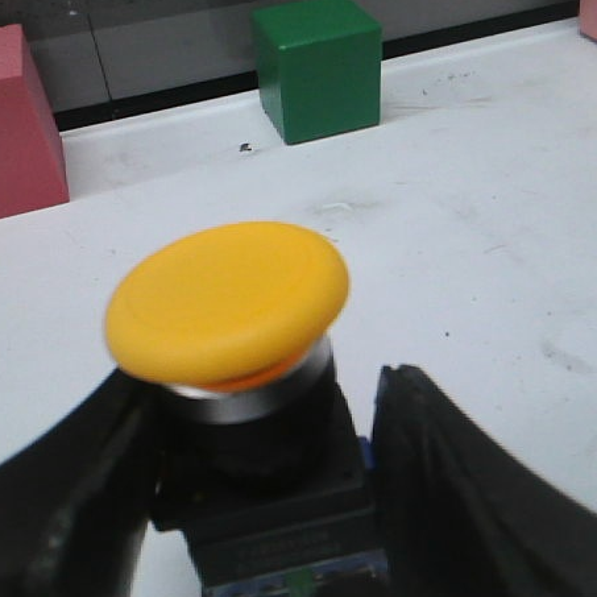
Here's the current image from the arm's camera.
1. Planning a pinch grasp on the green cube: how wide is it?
about 6.0 centimeters
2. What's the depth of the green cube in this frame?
about 28.0 centimeters
